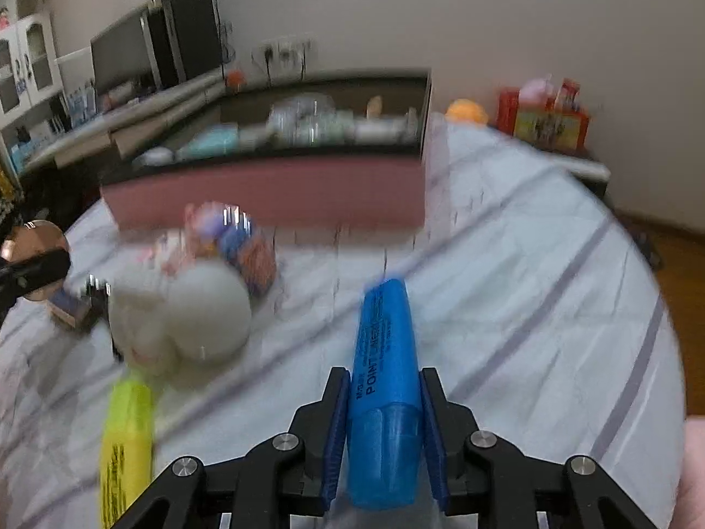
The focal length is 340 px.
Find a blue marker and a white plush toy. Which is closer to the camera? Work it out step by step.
Blue marker: at (386, 394), depth ≈ 10.1 cm
White plush toy: at (192, 312), depth ≈ 12.3 cm
Depths: 10.1 < 12.3
Closer: blue marker
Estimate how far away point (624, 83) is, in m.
0.911
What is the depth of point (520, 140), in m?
1.041
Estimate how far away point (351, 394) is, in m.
0.108
